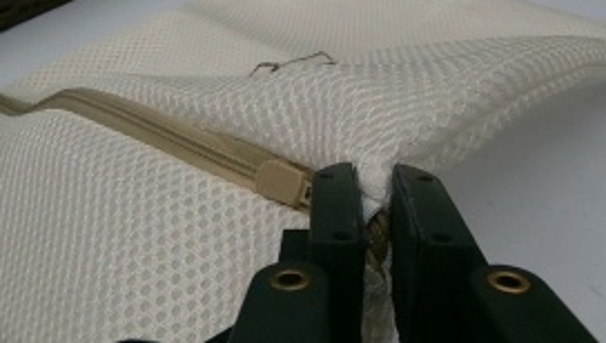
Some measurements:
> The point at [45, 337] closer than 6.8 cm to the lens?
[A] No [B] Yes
A
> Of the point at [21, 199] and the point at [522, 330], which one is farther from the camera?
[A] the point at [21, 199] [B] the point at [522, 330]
A
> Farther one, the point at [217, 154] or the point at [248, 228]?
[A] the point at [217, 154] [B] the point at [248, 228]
A
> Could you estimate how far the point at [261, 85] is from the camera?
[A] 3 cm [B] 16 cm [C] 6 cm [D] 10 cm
B
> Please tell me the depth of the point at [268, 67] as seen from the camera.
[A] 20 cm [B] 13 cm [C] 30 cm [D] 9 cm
C
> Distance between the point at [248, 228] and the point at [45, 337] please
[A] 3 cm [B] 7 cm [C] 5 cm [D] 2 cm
B
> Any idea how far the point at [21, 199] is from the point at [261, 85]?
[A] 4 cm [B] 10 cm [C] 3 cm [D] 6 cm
B
